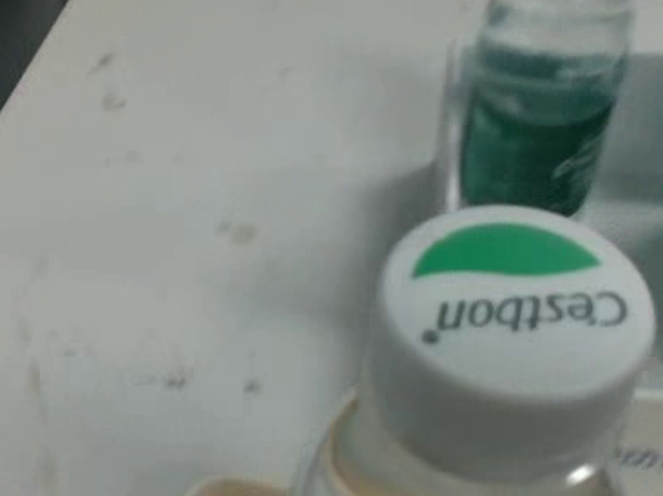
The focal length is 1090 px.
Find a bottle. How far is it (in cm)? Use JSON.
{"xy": [558, 20], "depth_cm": 42.5}
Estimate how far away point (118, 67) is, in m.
0.639
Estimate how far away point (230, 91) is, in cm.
62.3
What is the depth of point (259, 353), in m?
0.511
